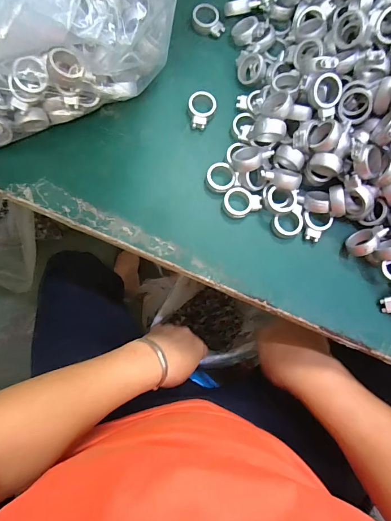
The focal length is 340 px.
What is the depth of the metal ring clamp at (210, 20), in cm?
32.7
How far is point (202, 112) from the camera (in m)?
0.308
